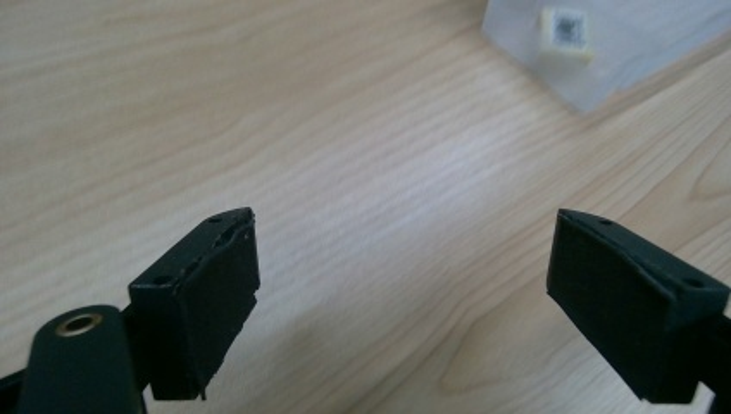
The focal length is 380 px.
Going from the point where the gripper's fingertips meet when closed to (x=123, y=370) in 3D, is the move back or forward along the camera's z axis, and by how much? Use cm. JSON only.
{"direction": "back", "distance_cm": 6.2}

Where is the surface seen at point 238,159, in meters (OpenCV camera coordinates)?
(-0.052, -0.020, 0.153)

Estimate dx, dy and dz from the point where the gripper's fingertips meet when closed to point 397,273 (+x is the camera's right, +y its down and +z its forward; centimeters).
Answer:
(0.2, 1.6, 1.9)

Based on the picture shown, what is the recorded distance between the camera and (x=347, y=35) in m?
0.190

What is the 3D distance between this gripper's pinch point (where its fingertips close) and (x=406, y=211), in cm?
3.2

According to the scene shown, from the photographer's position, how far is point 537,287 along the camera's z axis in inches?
5.17

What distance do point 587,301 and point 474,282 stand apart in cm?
5.2

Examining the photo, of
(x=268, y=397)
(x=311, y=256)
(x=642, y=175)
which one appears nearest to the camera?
(x=268, y=397)

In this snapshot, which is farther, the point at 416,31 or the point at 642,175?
the point at 416,31

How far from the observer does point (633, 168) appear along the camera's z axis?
0.512ft

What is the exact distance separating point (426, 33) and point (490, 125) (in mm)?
65

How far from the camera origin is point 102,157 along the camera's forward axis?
0.152 m

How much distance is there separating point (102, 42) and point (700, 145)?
0.930ft

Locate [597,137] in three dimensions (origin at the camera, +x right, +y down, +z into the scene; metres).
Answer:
(0.102, -0.031, 0.163)

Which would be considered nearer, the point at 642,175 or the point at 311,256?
the point at 311,256

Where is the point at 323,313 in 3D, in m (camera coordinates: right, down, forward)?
(-0.014, 0.035, 0.125)

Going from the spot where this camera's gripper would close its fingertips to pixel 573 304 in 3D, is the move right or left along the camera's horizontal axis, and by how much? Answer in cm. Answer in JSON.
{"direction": "right", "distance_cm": 3.8}

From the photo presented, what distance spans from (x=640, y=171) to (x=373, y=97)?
0.387 ft

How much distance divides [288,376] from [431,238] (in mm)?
68

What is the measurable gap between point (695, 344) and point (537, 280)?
0.071 m

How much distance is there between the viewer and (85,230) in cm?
13.7

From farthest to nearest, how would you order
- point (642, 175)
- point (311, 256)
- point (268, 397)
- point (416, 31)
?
point (416, 31) > point (642, 175) > point (311, 256) > point (268, 397)

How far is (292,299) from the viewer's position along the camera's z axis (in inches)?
5.00

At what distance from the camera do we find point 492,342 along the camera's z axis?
12.2 cm

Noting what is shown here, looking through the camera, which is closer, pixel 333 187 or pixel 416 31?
pixel 333 187

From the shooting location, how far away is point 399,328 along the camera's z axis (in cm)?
12.3

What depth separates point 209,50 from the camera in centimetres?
18.2
